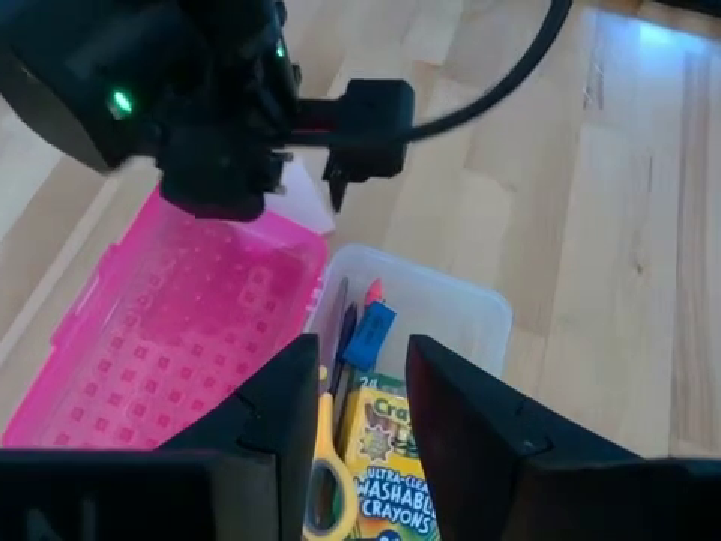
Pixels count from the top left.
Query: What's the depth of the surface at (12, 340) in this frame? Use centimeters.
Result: 32.5
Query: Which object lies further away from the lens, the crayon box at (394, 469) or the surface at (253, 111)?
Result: crayon box at (394, 469)
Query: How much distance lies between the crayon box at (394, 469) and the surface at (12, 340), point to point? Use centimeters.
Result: 27.9
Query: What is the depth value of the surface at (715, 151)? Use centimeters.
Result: 48.4
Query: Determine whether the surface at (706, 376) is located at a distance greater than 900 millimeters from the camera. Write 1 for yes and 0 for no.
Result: 0
